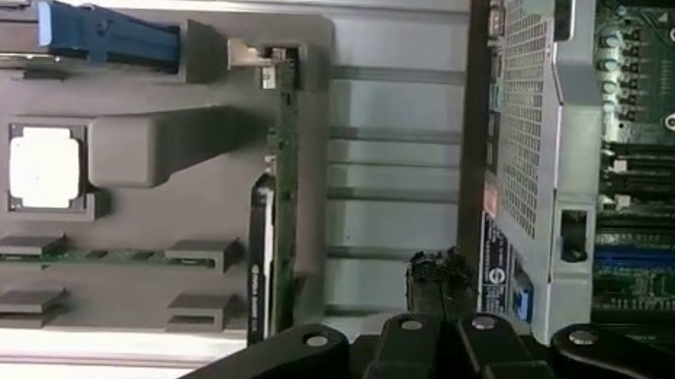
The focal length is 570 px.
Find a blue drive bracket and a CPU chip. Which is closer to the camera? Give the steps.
Blue drive bracket: pixel (103, 29), depth ~ 24.7 cm
CPU chip: pixel (45, 166), depth ~ 35.2 cm
Depths: 24.7 < 35.2
Closer to the camera: blue drive bracket
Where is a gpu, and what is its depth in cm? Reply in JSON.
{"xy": [259, 251], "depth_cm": 29.9}
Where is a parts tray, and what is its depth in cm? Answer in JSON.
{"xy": [140, 144], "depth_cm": 23.0}
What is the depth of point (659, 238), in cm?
36.8
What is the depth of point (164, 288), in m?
0.369
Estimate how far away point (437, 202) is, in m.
0.382
